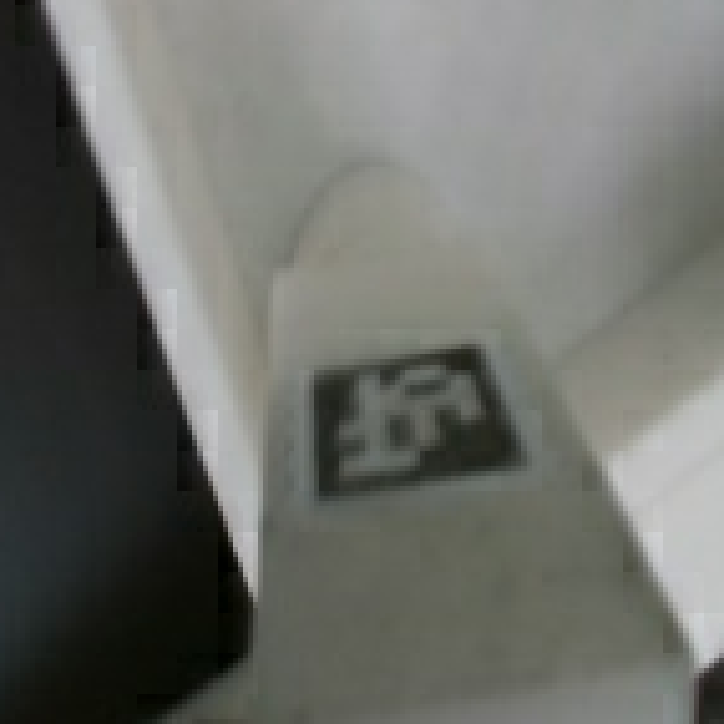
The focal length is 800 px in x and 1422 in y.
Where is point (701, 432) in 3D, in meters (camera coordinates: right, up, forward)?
(0.052, -0.006, 0.120)

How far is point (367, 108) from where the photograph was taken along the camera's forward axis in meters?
0.134

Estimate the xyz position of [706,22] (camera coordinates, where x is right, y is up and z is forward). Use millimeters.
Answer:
(58, 32, 133)

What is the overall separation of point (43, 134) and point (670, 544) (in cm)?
10.8

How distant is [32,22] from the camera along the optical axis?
0.130 metres

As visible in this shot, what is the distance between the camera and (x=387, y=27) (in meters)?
0.131

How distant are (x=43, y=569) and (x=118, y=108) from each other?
0.067m

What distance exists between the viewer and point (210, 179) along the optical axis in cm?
13.4

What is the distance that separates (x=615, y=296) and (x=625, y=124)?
0.69 inches

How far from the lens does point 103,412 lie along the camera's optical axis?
0.477 ft

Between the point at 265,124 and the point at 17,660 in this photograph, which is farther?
the point at 17,660

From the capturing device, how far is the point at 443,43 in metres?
0.132

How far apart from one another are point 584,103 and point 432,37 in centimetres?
2.7

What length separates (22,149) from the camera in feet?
0.441

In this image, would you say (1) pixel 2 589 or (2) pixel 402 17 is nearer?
(2) pixel 402 17

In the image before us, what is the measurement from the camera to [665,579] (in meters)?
0.124

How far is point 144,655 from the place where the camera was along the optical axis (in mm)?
157

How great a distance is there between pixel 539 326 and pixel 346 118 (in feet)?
0.134

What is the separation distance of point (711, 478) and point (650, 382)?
0.012 m

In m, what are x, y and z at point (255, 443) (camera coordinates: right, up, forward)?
(-0.016, -0.007, 0.121)
